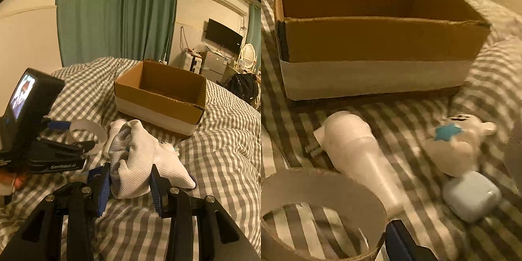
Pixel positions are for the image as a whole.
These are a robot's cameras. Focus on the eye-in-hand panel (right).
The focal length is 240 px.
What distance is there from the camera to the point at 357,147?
19.7cm

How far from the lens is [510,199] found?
0.649ft

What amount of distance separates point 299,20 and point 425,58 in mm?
125

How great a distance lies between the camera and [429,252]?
90 millimetres

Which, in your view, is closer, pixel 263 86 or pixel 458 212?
pixel 458 212

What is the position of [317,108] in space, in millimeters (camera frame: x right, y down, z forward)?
(-77, -24, 250)

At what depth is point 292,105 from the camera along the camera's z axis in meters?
0.24

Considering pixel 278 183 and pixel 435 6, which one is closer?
pixel 278 183

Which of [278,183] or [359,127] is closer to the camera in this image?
[278,183]

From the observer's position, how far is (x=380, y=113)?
25.9cm

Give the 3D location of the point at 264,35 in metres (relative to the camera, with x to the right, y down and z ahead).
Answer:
(-0.170, -0.143, 0.298)

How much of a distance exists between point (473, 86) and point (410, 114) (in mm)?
102

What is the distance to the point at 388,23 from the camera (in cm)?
19.2

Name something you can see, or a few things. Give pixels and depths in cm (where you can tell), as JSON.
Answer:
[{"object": "white hair dryer", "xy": [360, 155], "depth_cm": 19.5}, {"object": "blue star", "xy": [446, 132], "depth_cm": 21.5}, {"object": "open cardboard box", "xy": [378, 28], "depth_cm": 19.3}, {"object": "pale blue earbud case", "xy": [470, 195], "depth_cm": 20.9}, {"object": "wide cardboard tape ring", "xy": [320, 230]}]

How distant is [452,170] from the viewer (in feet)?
0.72

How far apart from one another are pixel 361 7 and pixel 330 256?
13.74 inches

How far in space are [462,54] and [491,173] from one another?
125 millimetres

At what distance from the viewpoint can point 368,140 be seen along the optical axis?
0.20m
